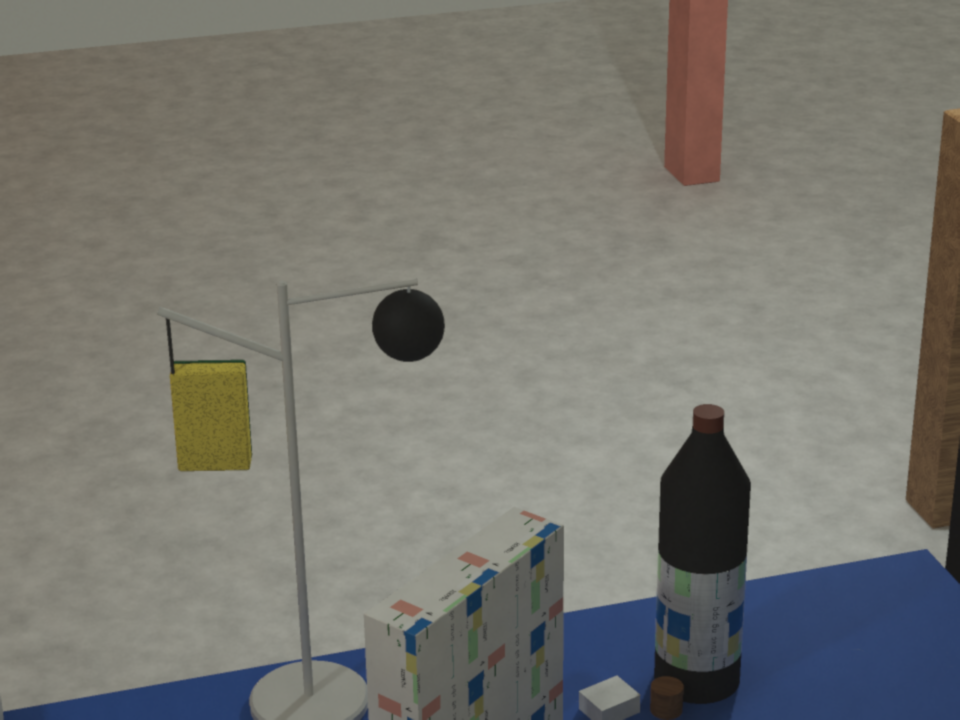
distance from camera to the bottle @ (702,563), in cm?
188

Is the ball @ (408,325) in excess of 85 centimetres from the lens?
Yes.

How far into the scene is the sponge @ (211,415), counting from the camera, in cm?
181

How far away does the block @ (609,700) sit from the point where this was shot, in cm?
193

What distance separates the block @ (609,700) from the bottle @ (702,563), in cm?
17

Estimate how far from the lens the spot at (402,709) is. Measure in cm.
163

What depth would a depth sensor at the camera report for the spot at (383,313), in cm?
175

